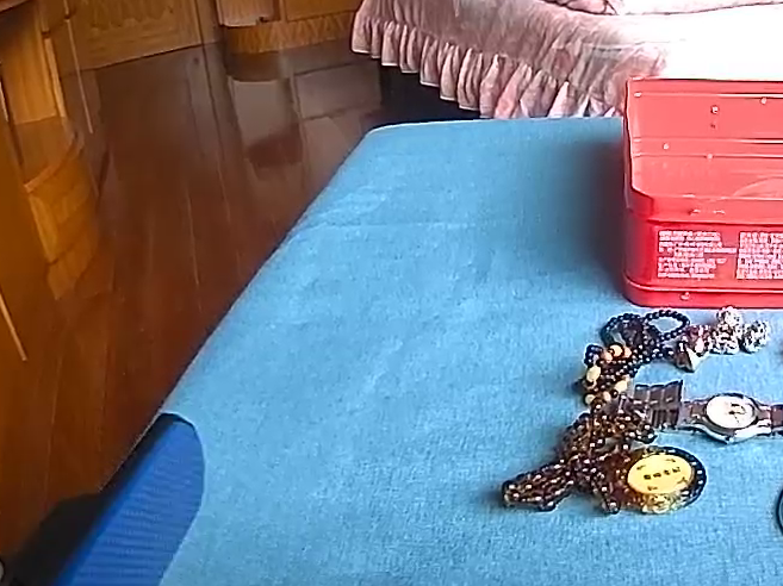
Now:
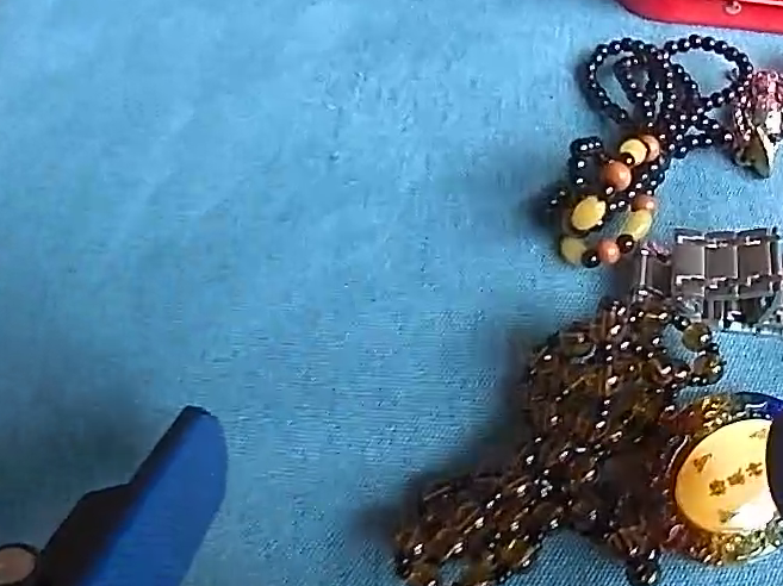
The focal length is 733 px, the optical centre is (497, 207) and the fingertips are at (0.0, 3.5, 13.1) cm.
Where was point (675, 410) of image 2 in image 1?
[630, 449]
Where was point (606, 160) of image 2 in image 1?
[600, 352]
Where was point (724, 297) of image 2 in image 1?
[655, 408]
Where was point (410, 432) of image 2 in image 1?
[509, 463]
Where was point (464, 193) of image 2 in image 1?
[540, 381]
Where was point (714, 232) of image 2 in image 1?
[655, 386]
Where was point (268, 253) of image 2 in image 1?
[443, 400]
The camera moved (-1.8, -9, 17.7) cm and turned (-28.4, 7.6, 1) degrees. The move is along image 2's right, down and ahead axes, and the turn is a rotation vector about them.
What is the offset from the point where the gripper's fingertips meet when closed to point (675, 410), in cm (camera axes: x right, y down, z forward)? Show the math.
In image 1: (630, 449)
Lens distortion: small
With the camera's turn undone = (630, 449) rotated by (28.4, -7.6, -1) degrees = (527, 73)
Parallax in y = 73 - 410 = -337 px
Pixels from centre = 73 - 207 = -134 px
Depth = (focal length * move down - pixels from centre * move ahead) / parallax = (733 * (-9) - (-134) * 17.7) / (-337) = (-6597 - (-2371.8)) / (-337) = -4225.2 / (-337) = 12.5 cm
Right of the camera ~ 3.2 cm
Down from the camera ~ 3.7 cm
From the fingertips = (right, down, depth) - fingertips = (3.2, 3.7, 12.5) - (0.0, 3.5, 13.1) = (3.2, 0.2, -0.6) cm
Between the fingers? maybe
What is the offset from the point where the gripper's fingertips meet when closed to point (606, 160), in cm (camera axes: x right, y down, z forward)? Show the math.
In image 1: (600, 352)
Lens distortion: small
With the camera's turn undone = (600, 352) rotated by (28.4, -7.6, -1) degrees = (501, -21)
Parallax in y = -21 - 160 = -181 px
Pixels from centre = -21 - 207 = -228 px
Depth = (focal length * move down - pixels from centre * move ahead) / parallax = (733 * (-9) - (-228) * 17.7) / (-181) = (-6597 - (-4035.6)) / (-181) = -2561.4 / (-181) = 14.2 cm
Right of the camera = (x - centre x) * depth / focal length = (606 - 497) * 14.2 / 733 = 2.1 cm
Down from the camera = (y - centre y) * depth / focal length = (160 - 207) * 14.2 / 733 = -0.9 cm
From the fingertips = (right, down, depth) - fingertips = (2.1, -0.9, 14.2) - (0.0, 3.5, 13.1) = (2.1, -4.4, 1.1) cm
Between the fingers? no
